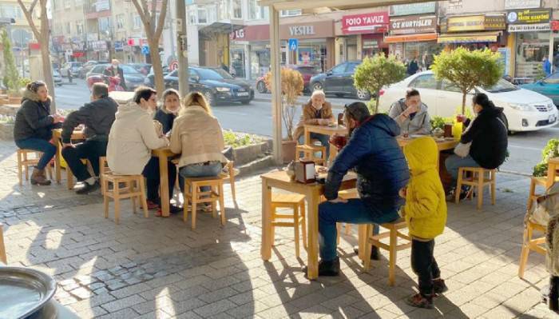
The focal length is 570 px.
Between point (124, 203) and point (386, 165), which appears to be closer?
point (386, 165)

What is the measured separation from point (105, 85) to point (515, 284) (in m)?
5.74

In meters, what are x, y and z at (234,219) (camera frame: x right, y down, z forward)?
(-0.52, 0.69, 6.50)

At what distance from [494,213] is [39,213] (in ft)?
17.9

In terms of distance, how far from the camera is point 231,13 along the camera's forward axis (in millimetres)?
38406

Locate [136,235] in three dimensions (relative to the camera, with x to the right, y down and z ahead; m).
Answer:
(-1.51, 0.80, 5.95)

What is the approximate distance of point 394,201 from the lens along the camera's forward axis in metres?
4.38

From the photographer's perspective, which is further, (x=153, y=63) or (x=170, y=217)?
(x=153, y=63)

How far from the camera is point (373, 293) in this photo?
4398mm

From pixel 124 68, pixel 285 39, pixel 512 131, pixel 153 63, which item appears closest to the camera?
pixel 153 63

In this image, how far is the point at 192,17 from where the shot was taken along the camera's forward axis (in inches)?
1609

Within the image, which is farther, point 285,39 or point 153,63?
point 285,39

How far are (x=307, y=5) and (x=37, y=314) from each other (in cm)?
769

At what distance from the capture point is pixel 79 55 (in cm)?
5753

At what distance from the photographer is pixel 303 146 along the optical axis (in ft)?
27.5

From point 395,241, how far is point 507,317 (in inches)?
38.3

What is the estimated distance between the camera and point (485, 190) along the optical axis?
7699mm

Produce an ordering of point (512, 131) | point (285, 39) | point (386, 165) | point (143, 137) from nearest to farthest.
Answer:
1. point (386, 165)
2. point (143, 137)
3. point (512, 131)
4. point (285, 39)

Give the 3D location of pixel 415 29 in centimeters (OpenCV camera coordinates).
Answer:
(638, -610, 2655)

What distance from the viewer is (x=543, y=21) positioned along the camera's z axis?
2222 centimetres

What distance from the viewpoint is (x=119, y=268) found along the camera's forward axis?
5023 mm

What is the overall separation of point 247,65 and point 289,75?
27.1 m

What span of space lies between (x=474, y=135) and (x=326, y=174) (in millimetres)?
2680
